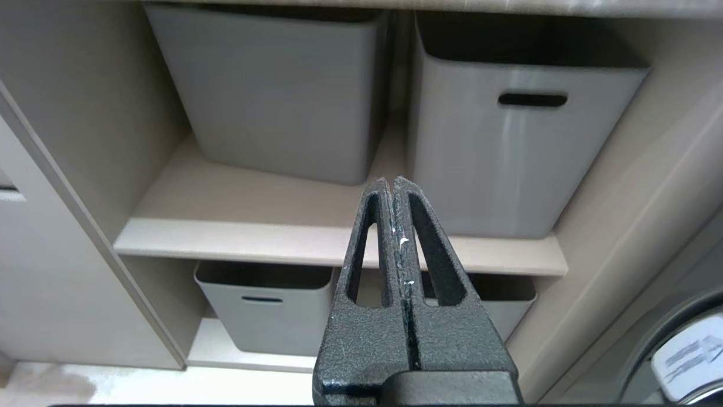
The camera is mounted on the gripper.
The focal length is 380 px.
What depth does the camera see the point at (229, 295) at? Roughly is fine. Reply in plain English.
It's 70cm away.
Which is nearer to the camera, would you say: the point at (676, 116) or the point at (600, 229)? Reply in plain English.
Pretty sure it's the point at (676, 116).
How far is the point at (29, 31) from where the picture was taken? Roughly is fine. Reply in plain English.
Estimated at 43cm.
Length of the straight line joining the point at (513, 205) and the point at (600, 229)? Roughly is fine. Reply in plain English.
Best guess: 12cm.
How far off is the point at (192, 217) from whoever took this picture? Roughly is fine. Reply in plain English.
About 64cm.
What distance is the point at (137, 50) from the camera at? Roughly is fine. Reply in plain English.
Somewhere near 64cm.
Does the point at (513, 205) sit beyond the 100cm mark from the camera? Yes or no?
No
